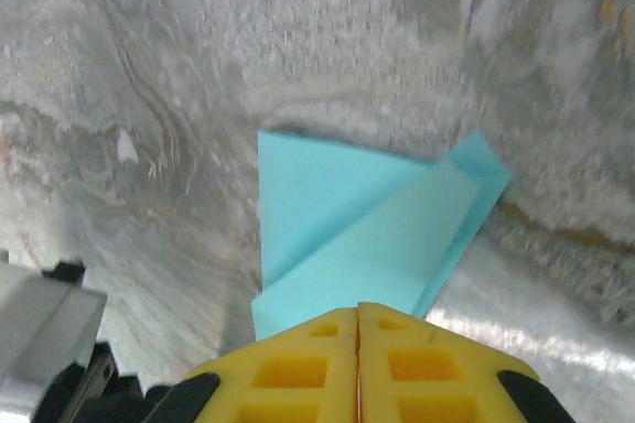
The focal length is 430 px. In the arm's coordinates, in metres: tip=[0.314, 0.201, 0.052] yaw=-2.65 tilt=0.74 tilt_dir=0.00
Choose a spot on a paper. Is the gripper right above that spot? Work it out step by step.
Paper: pixel (364, 224)
Going straight down, the gripper lands at: (434, 278)
Gap right in the image ≈ -0.022 m
Gap up in the image ≈ 0.013 m
Image right, in the arm's axes = (cos(yaw), sin(yaw)) = (cos(-2.65), sin(-2.65)) = (-0.882, -0.472)
Image up, in the arm's axes = (-sin(yaw), cos(yaw)) = (0.472, -0.882)
Move = gap right · image right + gap up · image up = -0.022 · (-0.882, -0.472) + 0.013 · (0.472, -0.882) = (0.026, -0.001) m
New position = tip + move = (0.314, 0.201) + (0.026, -0.001) = (0.340, 0.200) m
Distance to move = √(0.026² + (-0.001)²) = 0.026 m
Lined up (within 0.02 m)? 0.026 ≥ 0.02, so no
